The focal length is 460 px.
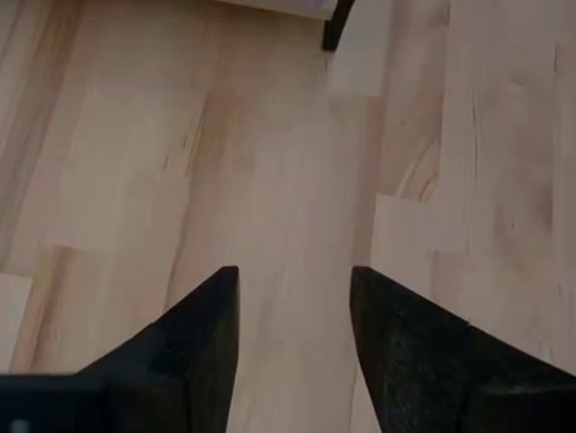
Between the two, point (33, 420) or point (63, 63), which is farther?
point (63, 63)

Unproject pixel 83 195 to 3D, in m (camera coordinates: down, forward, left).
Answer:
(-0.015, 0.324, 0.148)

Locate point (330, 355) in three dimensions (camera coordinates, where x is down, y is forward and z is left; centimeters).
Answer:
(9.7, 32.4, -2.9)

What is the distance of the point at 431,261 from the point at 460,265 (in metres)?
0.02

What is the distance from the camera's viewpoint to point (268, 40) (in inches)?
14.54

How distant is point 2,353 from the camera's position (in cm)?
29.6

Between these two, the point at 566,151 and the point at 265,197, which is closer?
the point at 265,197

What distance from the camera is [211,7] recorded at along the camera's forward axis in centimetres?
36.9

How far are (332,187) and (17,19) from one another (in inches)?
11.01

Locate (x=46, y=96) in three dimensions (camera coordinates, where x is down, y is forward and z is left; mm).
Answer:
(-91, 337, 183)

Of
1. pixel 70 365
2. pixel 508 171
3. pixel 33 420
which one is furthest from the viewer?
pixel 508 171

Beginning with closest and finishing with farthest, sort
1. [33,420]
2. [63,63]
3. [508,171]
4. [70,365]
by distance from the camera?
1. [33,420]
2. [70,365]
3. [63,63]
4. [508,171]

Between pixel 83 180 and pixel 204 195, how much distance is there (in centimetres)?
8.9

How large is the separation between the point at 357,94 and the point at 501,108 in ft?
0.39

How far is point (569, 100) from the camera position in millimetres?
393

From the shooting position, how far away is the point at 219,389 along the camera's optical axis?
81 millimetres

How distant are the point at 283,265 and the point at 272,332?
0.05m

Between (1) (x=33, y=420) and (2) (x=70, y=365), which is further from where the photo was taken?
(2) (x=70, y=365)

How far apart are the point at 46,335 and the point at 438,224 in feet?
0.96

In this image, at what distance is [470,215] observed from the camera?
1.181 ft

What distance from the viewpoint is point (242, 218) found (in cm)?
33.6

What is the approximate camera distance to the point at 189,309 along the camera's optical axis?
3.17 inches

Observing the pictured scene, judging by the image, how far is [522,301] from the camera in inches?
13.83
